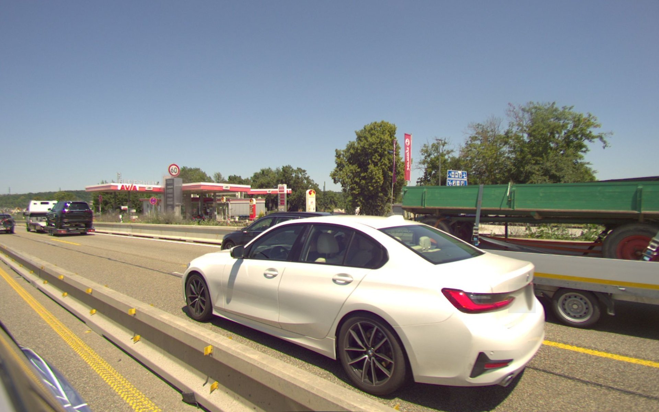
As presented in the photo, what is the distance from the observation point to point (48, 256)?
40.4ft

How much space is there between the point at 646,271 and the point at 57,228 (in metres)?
29.1

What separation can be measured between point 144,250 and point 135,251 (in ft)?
1.13

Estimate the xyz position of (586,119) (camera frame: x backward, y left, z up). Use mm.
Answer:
(-42712, -32706, 10266)

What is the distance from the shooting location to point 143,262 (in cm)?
1034

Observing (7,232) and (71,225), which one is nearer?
(71,225)

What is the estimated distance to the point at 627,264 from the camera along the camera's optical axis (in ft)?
12.9

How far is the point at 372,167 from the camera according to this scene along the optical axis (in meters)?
33.8

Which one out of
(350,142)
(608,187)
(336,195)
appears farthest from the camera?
(336,195)

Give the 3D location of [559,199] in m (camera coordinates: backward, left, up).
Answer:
(-4.60, -3.16, 0.06)

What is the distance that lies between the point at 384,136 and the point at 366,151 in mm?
2325

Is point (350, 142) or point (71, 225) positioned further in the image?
point (350, 142)

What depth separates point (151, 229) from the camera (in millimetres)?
20423

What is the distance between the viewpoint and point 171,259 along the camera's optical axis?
1115cm

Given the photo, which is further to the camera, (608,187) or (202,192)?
(202,192)

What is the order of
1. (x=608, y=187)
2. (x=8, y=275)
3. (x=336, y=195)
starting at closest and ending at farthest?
1. (x=608, y=187)
2. (x=8, y=275)
3. (x=336, y=195)

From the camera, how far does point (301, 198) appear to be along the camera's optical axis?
76858mm

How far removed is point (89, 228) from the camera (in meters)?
23.7

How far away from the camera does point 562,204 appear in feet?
15.0

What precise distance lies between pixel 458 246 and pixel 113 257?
12.2m

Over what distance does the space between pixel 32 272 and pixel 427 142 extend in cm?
5277

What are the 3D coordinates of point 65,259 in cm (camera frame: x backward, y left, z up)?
(-1118, 847, -174)

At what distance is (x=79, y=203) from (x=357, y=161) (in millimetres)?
26326
